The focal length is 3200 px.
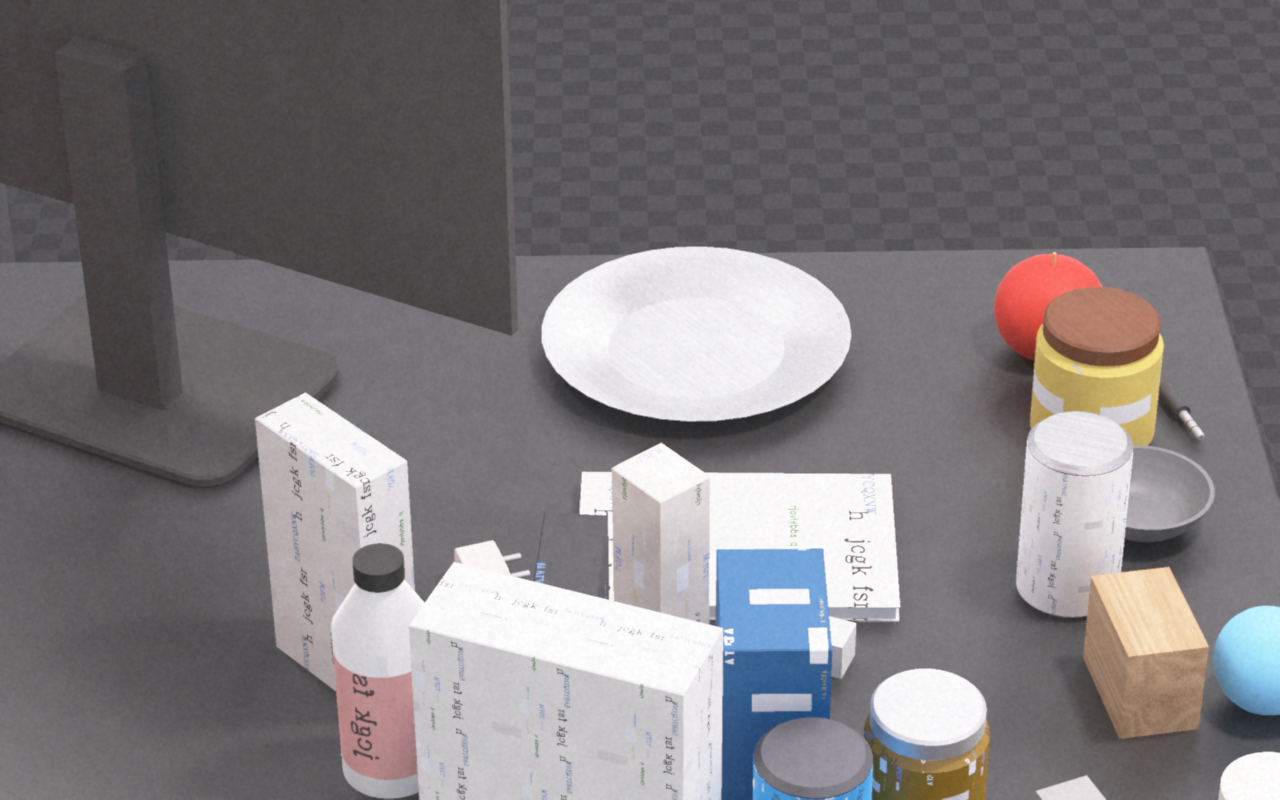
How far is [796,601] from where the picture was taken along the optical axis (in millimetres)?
1819

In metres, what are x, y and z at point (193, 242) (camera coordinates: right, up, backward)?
(-0.575, 0.203, -4.121)

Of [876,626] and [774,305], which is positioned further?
[774,305]

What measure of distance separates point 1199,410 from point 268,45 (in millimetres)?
699

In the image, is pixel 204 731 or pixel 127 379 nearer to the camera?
pixel 204 731

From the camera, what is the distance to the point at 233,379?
225.8 cm

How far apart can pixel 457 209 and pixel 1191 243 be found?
7.322 feet

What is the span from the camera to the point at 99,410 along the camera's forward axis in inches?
87.72

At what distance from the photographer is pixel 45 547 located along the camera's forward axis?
211.8 cm

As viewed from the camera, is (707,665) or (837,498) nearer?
(707,665)

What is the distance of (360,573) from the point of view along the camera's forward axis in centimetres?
184.1

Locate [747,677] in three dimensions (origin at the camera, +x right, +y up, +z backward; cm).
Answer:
(6.0, -15.6, -179.6)

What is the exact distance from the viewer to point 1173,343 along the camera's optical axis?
230.4 centimetres

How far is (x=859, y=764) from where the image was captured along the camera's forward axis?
1.758 metres

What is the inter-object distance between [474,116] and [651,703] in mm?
461

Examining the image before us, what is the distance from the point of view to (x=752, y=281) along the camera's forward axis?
7.719 feet

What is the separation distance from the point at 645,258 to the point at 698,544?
0.510 m
